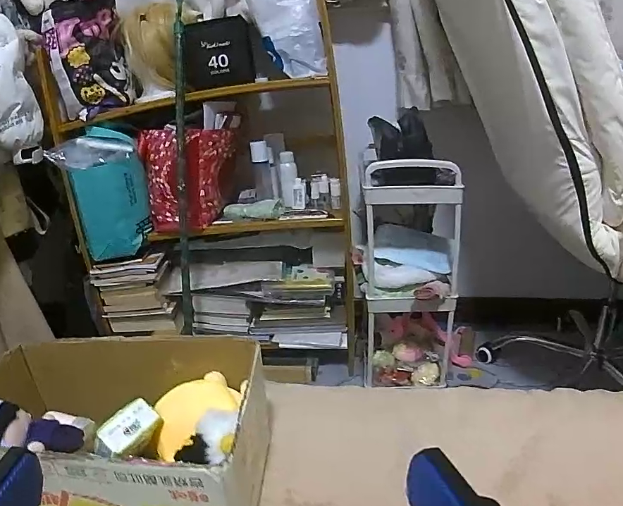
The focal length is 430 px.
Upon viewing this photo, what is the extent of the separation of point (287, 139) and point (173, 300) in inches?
20.95

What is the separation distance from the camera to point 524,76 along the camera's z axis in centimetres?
57.9

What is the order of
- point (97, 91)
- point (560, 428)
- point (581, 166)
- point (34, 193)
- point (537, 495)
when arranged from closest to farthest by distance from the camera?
point (537, 495) → point (560, 428) → point (581, 166) → point (97, 91) → point (34, 193)

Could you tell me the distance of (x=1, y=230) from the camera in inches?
36.60

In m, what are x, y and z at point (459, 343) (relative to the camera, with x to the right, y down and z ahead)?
(0.449, 0.250, 1.226)

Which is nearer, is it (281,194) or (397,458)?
(397,458)

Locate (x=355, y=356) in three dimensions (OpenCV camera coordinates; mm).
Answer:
(120, 267, 1124)

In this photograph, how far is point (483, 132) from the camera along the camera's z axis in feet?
3.778

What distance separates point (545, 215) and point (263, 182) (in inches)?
26.05

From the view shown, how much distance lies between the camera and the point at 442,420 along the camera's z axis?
0.396 meters

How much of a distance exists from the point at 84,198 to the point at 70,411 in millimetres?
699

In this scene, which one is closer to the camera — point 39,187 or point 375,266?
point 375,266

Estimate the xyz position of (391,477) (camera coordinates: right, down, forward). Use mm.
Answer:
(75, 185, 331)

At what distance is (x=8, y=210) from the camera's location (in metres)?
0.945

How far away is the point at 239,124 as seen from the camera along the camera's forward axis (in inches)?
41.66

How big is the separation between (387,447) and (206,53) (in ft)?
2.860

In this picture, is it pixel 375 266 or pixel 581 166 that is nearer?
pixel 581 166

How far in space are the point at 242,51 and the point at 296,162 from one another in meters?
0.355

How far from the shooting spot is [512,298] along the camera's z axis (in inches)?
52.09

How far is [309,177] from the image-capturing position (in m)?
1.175

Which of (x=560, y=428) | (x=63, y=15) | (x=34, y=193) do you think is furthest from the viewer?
(x=34, y=193)

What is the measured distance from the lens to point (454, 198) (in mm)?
811

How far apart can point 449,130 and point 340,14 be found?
1.422 feet
